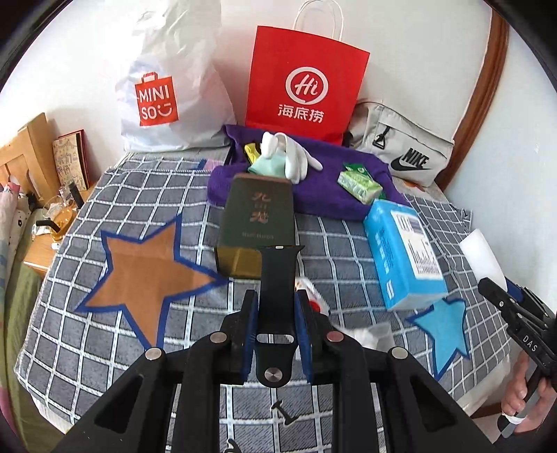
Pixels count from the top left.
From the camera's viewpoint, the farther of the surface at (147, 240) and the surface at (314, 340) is the surface at (147, 240).
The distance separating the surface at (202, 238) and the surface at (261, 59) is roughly 0.347 m.
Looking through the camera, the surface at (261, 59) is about 0.295 m away.
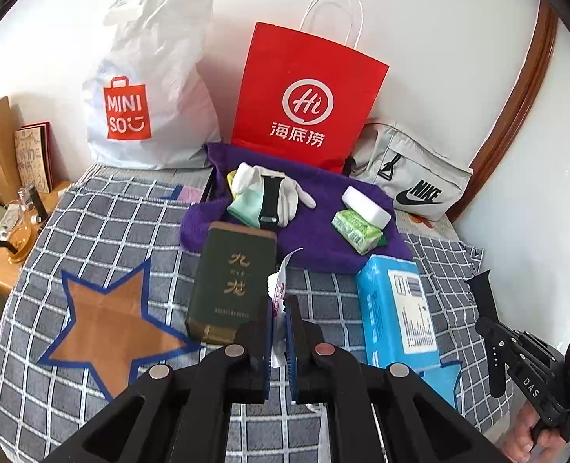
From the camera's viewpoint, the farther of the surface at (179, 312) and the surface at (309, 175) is the surface at (309, 175).
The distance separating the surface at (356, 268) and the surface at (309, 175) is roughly 0.205 m.
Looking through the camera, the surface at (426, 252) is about 0.454 m away.
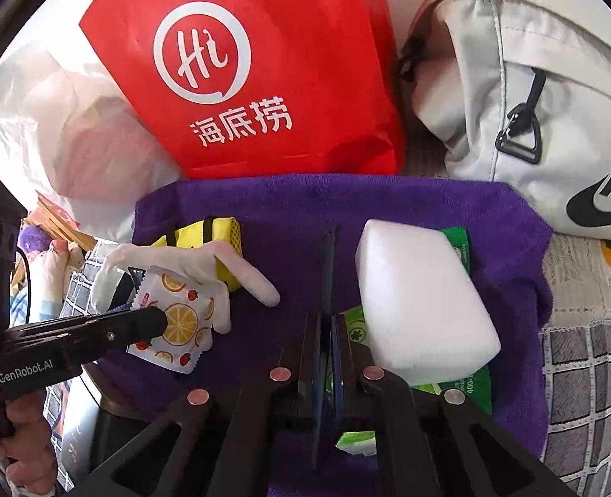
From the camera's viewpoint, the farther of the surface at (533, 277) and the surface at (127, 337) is the surface at (127, 337).
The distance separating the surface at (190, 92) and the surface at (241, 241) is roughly 0.134 m.
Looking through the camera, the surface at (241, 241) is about 0.224 m away.
